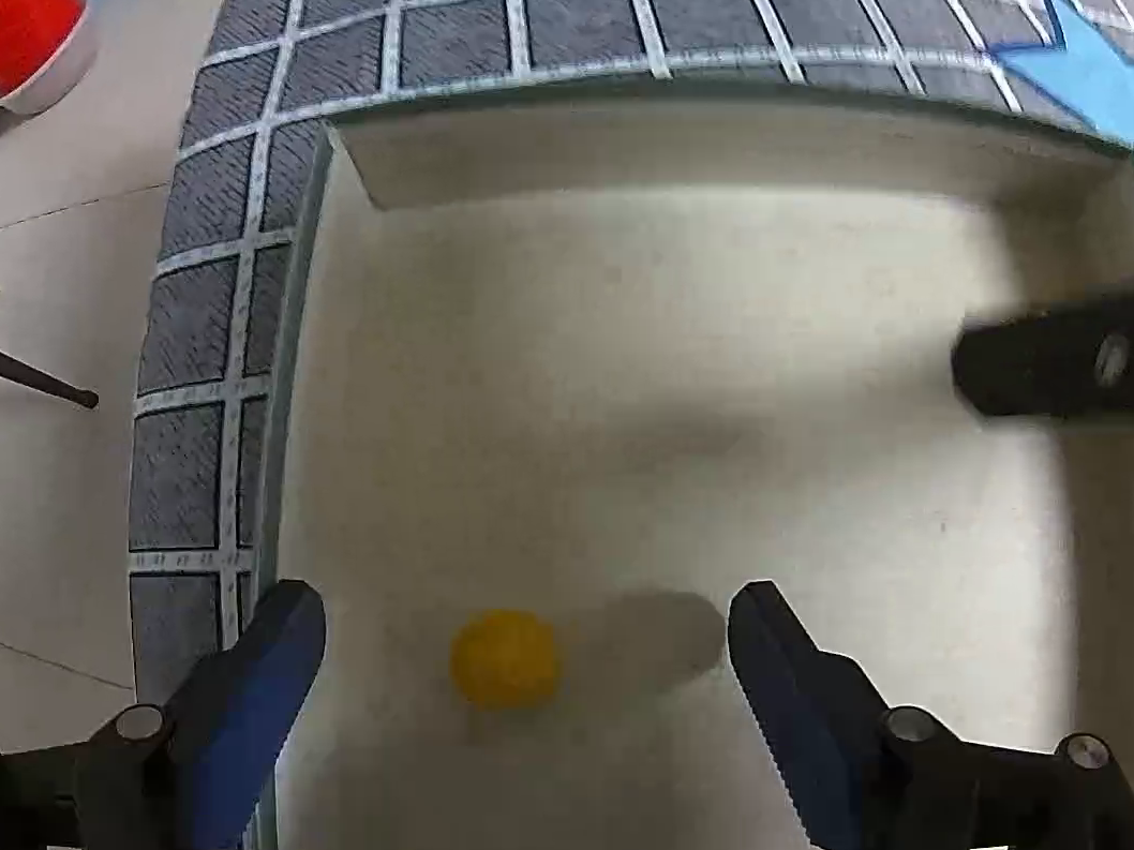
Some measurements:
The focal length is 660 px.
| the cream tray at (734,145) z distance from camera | 14 cm |
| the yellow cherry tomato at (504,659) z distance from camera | 11 cm |
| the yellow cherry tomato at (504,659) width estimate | 2 cm |
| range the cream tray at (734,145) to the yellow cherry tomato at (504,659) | 12 cm |
